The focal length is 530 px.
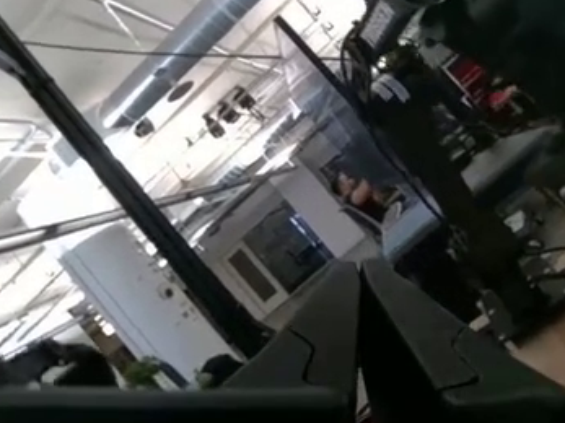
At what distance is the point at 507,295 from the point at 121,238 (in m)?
3.282

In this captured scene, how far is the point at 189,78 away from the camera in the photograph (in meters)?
3.734

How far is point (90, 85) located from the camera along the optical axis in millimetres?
3347

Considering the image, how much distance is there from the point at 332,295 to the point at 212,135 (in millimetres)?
4668

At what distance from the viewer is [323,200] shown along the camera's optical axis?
180.57 inches

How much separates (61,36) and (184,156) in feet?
6.250

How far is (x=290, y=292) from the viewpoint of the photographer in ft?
14.839

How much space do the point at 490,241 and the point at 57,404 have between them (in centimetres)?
74.0

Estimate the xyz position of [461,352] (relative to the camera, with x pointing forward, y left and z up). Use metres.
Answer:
(0.067, -0.023, -0.018)

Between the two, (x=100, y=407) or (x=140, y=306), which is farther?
(x=140, y=306)

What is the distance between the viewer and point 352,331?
2.92 inches

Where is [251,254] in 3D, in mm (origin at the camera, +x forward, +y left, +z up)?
(4567, 259, -365)

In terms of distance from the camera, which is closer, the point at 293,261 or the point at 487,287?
the point at 487,287

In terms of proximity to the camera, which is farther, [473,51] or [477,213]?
[477,213]

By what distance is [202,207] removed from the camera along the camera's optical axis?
4.641 meters

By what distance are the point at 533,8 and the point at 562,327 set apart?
0.499 m

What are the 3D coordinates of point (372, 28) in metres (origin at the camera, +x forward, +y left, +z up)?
(0.528, -0.091, 0.186)

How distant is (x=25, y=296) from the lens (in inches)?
182.16

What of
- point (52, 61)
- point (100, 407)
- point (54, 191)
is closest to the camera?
point (100, 407)

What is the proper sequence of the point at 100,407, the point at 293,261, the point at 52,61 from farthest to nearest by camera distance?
the point at 293,261, the point at 52,61, the point at 100,407

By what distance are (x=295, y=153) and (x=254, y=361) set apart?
15.099 feet

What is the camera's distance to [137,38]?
333.1 cm

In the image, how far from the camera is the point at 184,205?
4.635 meters
